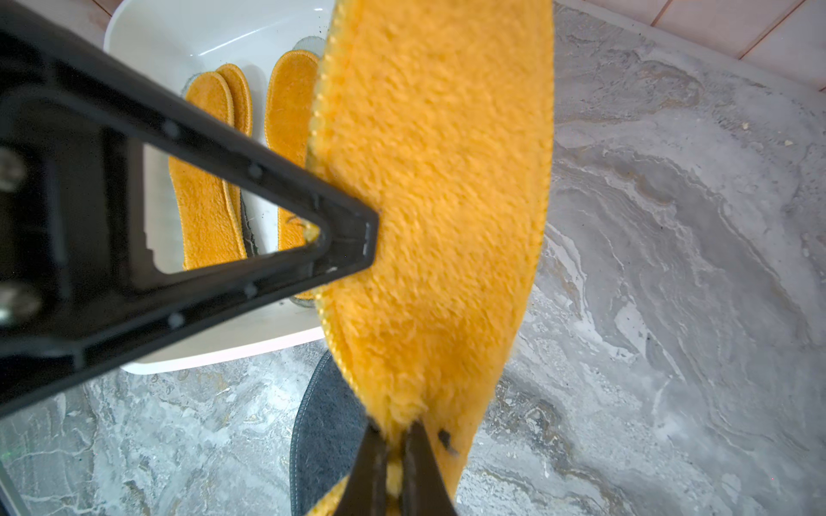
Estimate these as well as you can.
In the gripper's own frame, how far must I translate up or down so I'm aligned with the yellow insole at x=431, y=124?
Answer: up: 8.3cm
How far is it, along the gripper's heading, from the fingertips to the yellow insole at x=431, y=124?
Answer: ~1.8cm
